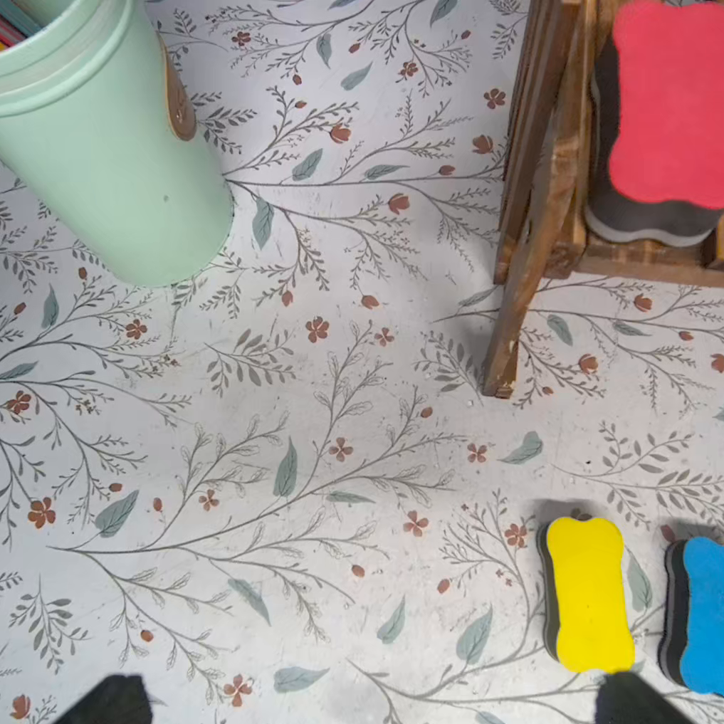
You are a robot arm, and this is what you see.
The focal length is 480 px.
### Work out how far the yellow eraser located at (589, 638) is from the camera's viewpoint. A rough figure will do.
9 inches

### For a 3 inches opening, is the yellow eraser located at (589, 638) narrow enough?
yes

### Tell me how far it is between the yellow eraser located at (589, 638) and the blue eraser located at (722, 571). A rough figure will do.
3 inches

